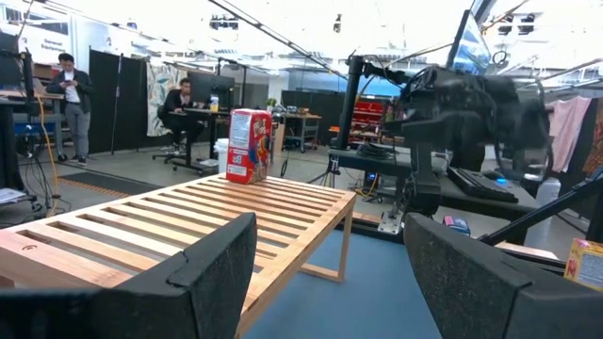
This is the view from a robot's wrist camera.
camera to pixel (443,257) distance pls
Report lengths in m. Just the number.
0.082
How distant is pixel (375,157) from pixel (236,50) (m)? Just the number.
4.683
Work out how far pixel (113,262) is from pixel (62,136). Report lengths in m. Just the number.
5.334
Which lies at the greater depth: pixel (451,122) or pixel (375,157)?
pixel (375,157)
